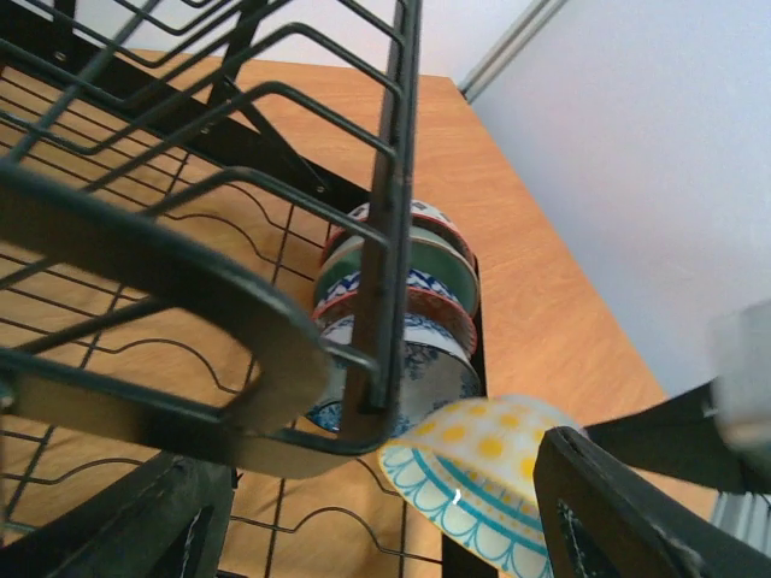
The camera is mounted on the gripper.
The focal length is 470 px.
- How far is the dish rack @ (x=98, y=123) beyond where the jaws currently end, along the gripper axis?
- 11.2 in
- My fingers vs the dish rack @ (x=98, y=123): how far apart, left to right?
- left 8.4 in
- Homework: in the wrist camera image, how far above or below the gripper axis is the dish rack @ (x=98, y=123)?
- up 1.2 in
- Moving forward 10 in along where it's aimed, does the hand stay short of the blue-and-white floral bowl @ (x=442, y=385)? (Y/N)
- N
